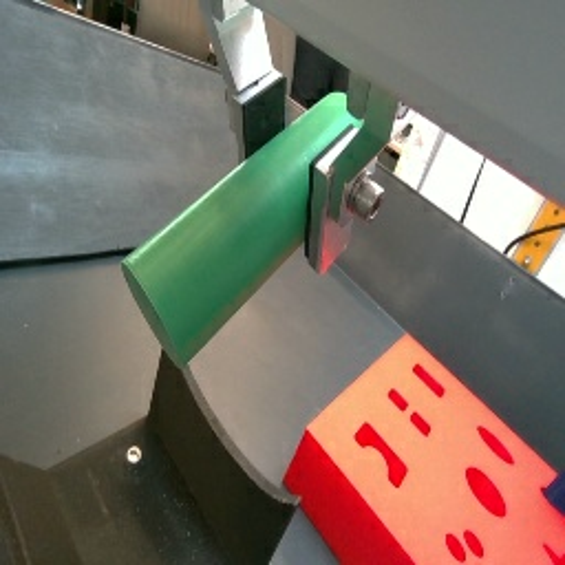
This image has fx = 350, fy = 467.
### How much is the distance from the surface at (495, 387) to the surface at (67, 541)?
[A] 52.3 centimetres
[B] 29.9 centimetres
[A] 52.3 centimetres

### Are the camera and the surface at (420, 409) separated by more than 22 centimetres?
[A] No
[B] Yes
[B] Yes

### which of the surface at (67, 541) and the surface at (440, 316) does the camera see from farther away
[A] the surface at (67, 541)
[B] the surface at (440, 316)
[B] the surface at (440, 316)

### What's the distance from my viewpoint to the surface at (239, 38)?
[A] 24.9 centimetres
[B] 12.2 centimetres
[B] 12.2 centimetres

